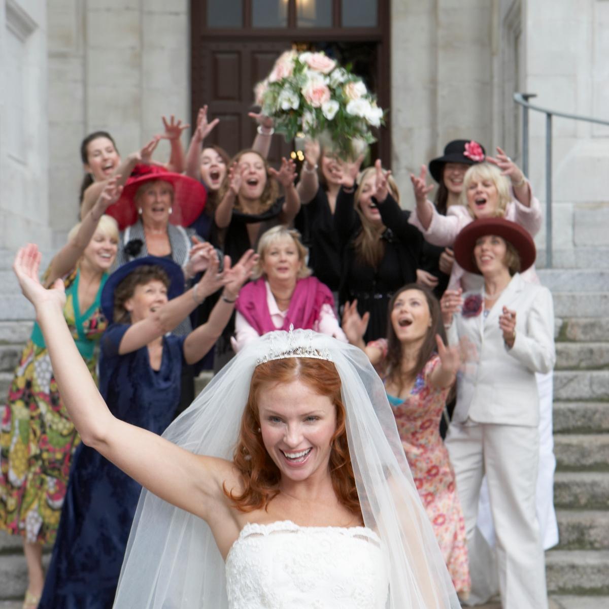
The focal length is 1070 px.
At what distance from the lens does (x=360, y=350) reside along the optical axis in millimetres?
3109

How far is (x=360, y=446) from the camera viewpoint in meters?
2.99

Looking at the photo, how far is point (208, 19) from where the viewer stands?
40.8ft

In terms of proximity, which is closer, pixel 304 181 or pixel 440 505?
pixel 440 505

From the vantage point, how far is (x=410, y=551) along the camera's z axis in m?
2.96

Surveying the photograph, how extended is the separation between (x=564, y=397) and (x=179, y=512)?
4330mm

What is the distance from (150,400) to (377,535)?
7.65 ft

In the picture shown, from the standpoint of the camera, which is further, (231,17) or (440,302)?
(231,17)

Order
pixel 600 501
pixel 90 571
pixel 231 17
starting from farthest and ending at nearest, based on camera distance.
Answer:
1. pixel 231 17
2. pixel 600 501
3. pixel 90 571

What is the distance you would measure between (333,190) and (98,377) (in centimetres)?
215

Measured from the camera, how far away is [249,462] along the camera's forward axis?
9.94ft

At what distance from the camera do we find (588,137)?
10.3 metres

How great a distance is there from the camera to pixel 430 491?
513 cm

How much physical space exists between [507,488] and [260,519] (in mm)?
2446

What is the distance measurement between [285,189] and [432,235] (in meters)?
0.96

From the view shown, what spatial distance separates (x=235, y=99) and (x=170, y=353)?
7.75 metres

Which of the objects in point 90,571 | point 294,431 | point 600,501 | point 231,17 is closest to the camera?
point 294,431

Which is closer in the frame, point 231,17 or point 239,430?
point 239,430

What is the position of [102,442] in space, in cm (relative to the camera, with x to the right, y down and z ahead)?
(-52, 36, 276)

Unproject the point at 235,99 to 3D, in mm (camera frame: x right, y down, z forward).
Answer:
(-804, -2400, 12508)

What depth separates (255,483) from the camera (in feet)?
9.77

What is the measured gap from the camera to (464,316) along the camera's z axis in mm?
5555

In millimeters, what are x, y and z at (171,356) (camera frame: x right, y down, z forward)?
(-648, 251, 5223)
